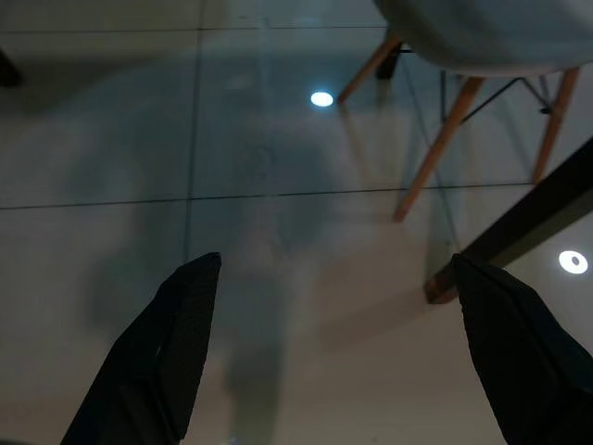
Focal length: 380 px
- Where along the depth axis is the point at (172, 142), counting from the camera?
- ~91.5 centimeters
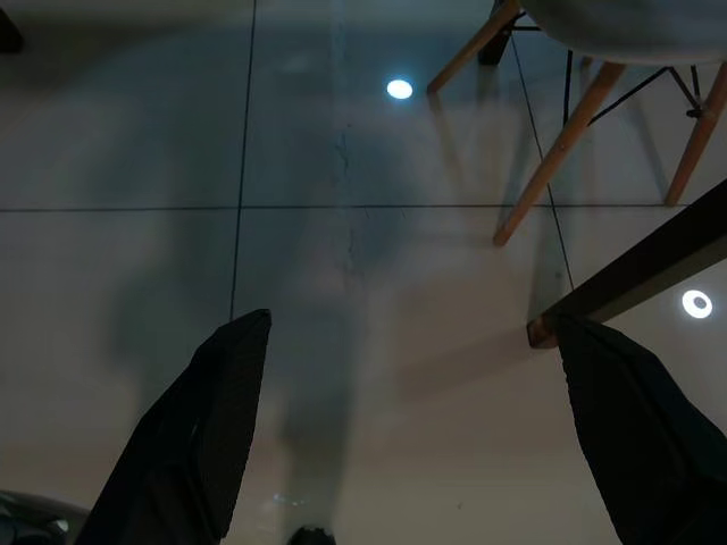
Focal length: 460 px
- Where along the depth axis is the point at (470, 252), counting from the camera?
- ~82.2 centimeters
